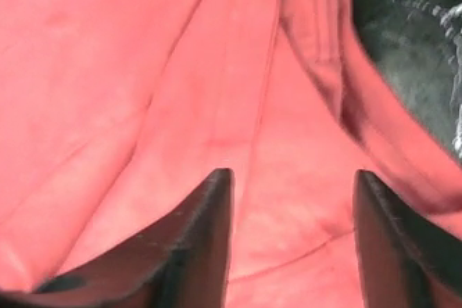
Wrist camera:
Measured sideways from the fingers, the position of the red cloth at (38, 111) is one hundred twenty-nine millimetres left.
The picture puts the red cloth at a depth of two hundred seventy-two millimetres.
